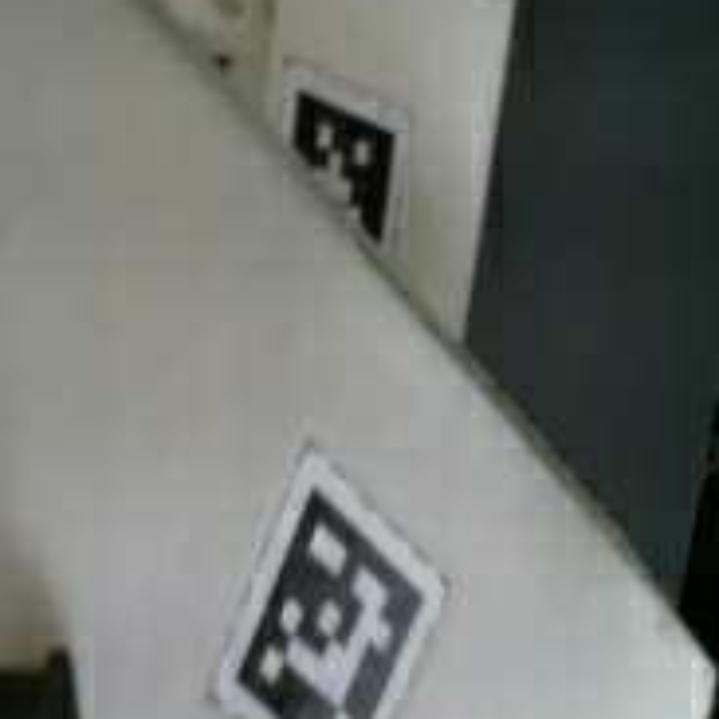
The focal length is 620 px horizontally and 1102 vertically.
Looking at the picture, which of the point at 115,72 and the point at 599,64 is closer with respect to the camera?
the point at 115,72

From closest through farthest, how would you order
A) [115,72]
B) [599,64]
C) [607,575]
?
[115,72]
[607,575]
[599,64]

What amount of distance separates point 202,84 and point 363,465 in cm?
3.6

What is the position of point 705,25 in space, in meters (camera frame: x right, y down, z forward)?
(0.150, -0.082, 0.274)

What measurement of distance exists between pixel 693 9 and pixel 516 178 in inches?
3.44

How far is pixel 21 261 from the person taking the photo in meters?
0.078

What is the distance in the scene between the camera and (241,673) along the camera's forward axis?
0.091 meters

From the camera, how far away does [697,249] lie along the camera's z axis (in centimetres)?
28.6

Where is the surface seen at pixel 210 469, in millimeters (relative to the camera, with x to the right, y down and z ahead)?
(-21, 9, 85)

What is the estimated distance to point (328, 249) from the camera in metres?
0.084

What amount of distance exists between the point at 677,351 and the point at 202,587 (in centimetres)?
26.6

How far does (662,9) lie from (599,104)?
0.035 meters

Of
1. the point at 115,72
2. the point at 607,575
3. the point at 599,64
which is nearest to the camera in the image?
the point at 115,72

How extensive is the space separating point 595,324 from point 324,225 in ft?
0.751

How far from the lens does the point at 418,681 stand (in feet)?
0.314

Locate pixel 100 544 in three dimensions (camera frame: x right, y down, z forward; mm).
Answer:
(-35, 14, 85)

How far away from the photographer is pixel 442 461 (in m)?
0.091

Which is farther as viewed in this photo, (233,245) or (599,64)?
(599,64)

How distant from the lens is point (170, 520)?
0.086m

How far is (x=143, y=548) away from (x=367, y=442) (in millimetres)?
32

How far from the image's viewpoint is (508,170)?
267 mm

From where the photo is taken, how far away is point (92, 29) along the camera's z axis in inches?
2.96

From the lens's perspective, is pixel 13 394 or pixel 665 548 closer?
pixel 13 394
